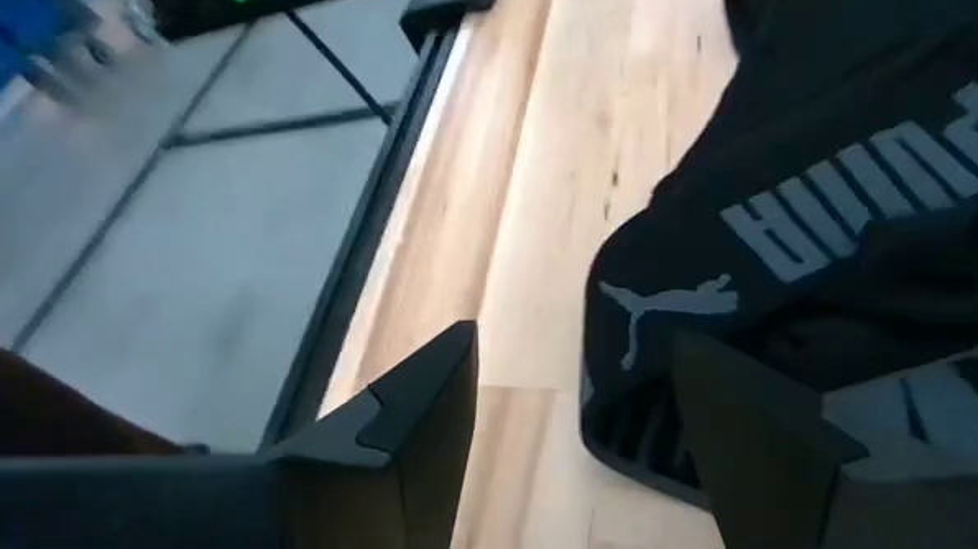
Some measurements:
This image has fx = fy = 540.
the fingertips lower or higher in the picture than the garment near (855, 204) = lower
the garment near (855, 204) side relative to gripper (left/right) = right
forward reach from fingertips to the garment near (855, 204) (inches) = 0.8
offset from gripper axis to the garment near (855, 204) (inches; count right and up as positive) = (2.5, 1.0)
